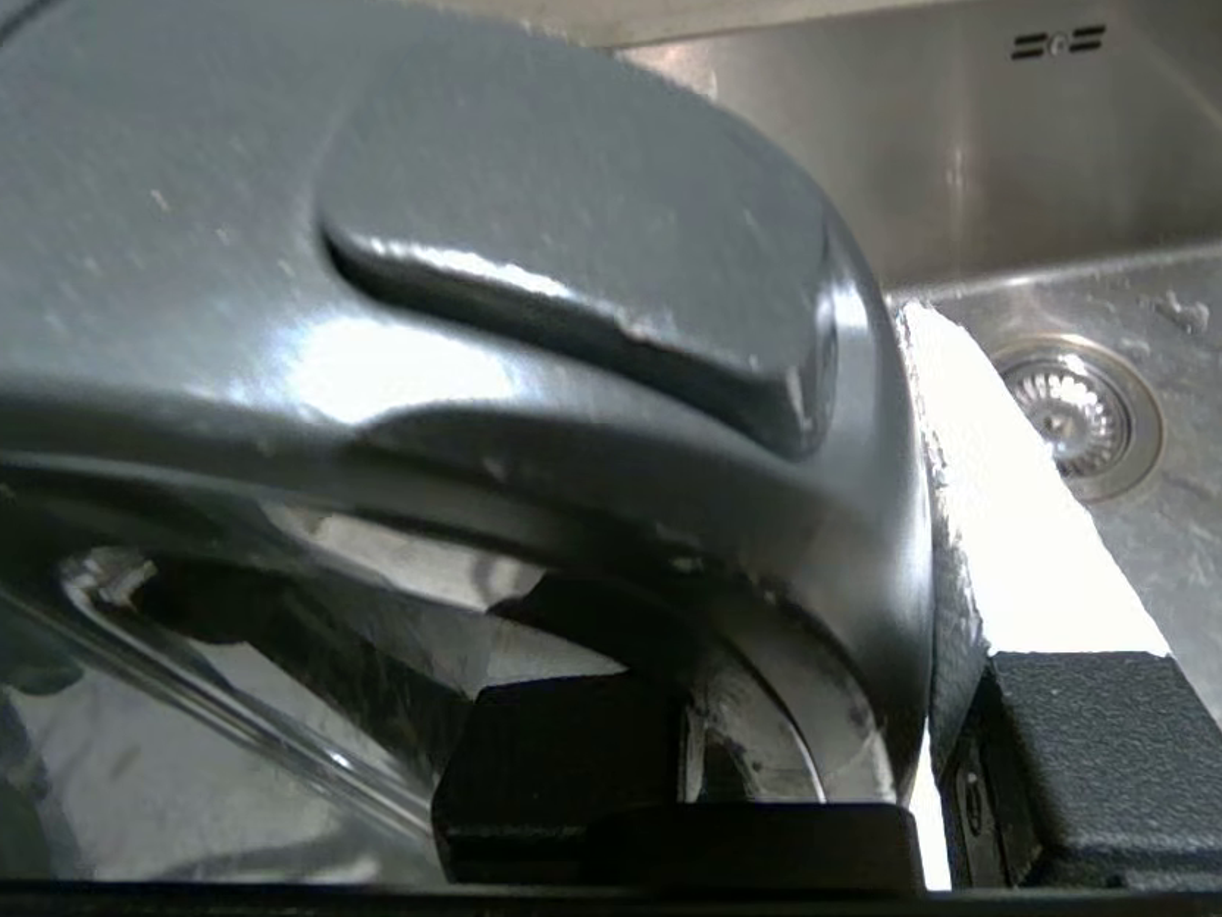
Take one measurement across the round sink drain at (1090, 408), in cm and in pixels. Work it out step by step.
True size ≈ 10.4 cm
Opposite edges: (1047, 338), (1136, 482)
Size in pixels = √((1136 − 1047)² + (482 − 338)²) = 169 px
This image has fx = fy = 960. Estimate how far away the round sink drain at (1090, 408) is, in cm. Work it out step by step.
Distance from the camera = focal length × true size / size in pixels = 960 × 10.4 / 169 = 59.1 cm
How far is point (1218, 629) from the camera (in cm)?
49.8
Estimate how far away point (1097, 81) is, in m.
0.518
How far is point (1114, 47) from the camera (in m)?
0.502
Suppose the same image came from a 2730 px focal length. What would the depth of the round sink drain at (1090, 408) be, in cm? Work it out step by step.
Distance from the camera = focal length × true size / size in pixels = 2730 × 10.4 / 169 = 168.0 cm
